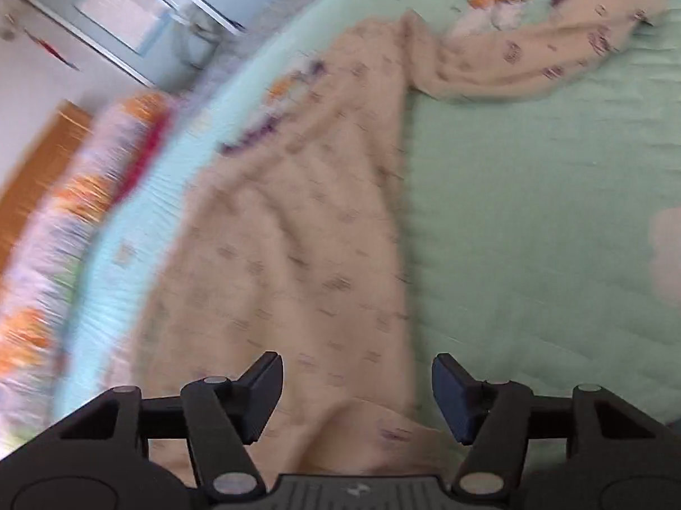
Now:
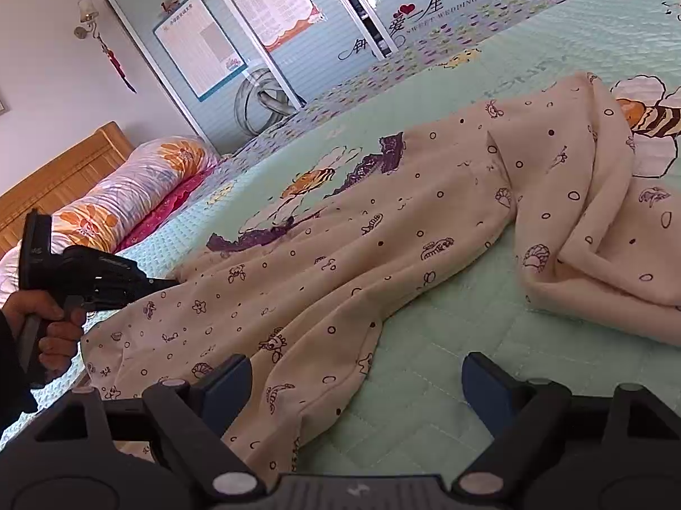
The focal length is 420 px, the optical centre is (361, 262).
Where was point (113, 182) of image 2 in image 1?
[88, 150]
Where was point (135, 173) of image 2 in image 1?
[106, 135]
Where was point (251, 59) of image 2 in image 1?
[176, 1]
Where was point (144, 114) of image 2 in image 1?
[90, 83]
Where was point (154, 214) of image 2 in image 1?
[136, 165]
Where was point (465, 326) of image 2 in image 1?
[419, 126]
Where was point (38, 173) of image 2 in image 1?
[15, 172]
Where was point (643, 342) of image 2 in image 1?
[502, 105]
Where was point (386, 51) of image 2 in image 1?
out of view
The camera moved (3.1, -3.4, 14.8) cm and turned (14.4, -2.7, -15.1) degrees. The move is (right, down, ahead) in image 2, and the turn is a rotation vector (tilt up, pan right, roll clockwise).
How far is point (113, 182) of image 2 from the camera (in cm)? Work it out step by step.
Same point in image 1: (88, 150)
Lens distortion: too large to triangulate
Estimated depth ≈ 123.4 cm
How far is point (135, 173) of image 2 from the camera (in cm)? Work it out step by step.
Same point in image 1: (106, 135)
Lens distortion: too large to triangulate
Estimated depth ≈ 130.7 cm
